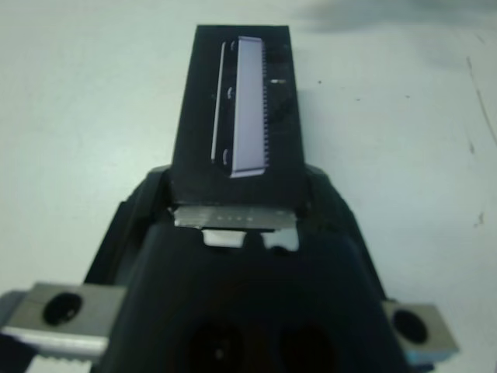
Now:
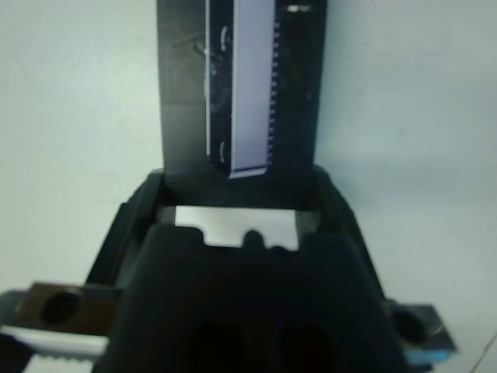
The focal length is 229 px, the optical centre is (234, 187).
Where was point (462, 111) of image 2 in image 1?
[401, 184]
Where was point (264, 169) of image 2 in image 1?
moved
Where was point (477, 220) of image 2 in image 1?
[440, 273]
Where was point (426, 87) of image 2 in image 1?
[371, 168]
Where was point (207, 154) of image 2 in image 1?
moved
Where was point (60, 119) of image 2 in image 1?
[99, 177]
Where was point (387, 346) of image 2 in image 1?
on the gripper
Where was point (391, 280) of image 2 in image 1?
hidden
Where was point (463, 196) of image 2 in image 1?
[420, 251]
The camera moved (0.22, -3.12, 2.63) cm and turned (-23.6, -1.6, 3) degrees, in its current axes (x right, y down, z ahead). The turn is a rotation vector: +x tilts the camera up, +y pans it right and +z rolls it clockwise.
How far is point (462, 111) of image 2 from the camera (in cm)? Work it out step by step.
In image 1: (401, 184)
Lens distortion: too large to triangulate
Depth ~ 11.2 cm
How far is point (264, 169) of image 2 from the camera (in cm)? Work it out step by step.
In image 1: it moved, so can't triangulate
Depth ~ 9.0 cm
